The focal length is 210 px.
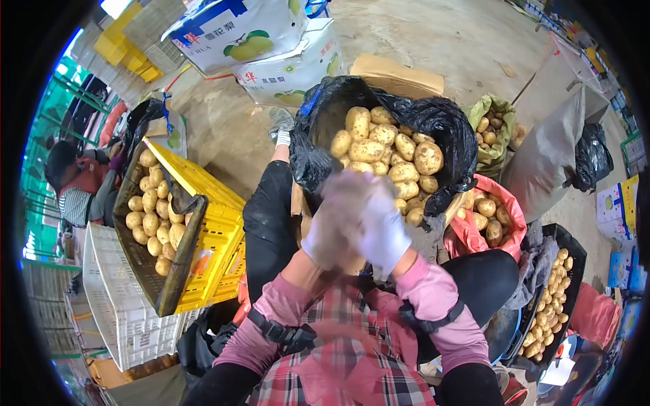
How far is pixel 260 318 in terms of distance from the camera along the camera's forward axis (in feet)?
0.974

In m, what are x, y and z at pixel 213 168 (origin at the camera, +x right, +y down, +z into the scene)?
(-0.642, -0.269, 0.943)

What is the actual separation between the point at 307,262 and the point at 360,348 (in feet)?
0.562

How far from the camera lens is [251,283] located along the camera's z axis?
1.656ft

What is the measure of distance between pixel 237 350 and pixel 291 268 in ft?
0.558

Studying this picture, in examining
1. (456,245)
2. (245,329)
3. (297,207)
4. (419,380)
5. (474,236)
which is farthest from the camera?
(456,245)

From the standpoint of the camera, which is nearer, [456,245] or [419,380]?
[419,380]

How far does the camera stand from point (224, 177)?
921 mm

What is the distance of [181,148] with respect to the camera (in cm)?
93.8

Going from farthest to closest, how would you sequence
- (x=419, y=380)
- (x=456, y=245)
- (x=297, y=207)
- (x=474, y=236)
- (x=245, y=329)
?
(x=456, y=245), (x=474, y=236), (x=297, y=207), (x=245, y=329), (x=419, y=380)

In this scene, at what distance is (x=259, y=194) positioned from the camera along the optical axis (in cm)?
56.7

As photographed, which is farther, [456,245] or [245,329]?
[456,245]

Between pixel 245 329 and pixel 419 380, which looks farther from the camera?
pixel 245 329

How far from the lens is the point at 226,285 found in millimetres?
731

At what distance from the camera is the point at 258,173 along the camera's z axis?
0.925m

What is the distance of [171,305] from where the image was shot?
1.398 ft

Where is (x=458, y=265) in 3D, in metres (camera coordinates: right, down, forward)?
(0.253, 0.095, 0.361)

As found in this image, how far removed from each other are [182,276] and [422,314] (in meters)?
0.563

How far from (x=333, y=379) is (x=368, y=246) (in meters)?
0.186

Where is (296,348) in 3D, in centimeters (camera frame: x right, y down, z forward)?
(-6.9, 23.6, 32.3)

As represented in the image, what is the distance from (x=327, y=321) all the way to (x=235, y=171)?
827mm

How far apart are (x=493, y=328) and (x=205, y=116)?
6.253 ft

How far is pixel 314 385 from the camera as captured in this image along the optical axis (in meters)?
0.189
